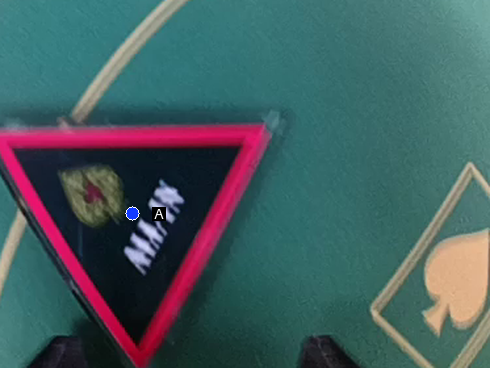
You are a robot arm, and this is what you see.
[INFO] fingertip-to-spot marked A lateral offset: Left 0.013 meters.
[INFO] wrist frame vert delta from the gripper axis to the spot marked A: Up 0.033 meters.
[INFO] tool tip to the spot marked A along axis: 0.014 meters.
